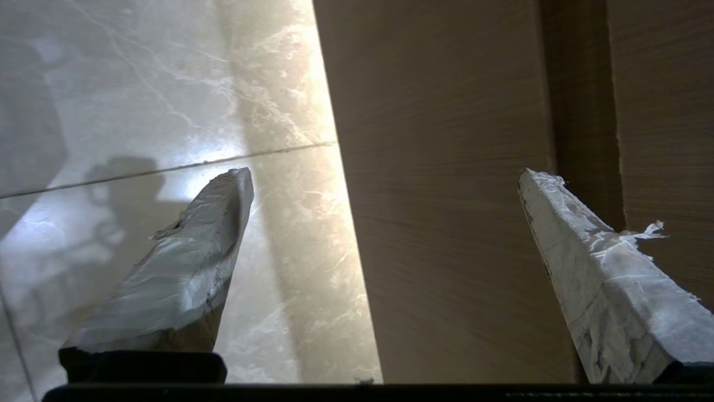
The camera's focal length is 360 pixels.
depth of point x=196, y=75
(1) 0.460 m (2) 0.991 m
1
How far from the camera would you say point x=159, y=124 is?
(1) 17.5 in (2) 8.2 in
1
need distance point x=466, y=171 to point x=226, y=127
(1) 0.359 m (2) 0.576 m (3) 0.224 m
1
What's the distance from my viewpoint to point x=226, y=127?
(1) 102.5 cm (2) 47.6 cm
2
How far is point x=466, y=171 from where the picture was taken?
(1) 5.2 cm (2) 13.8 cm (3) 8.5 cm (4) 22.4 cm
4
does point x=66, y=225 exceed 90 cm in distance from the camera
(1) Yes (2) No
2
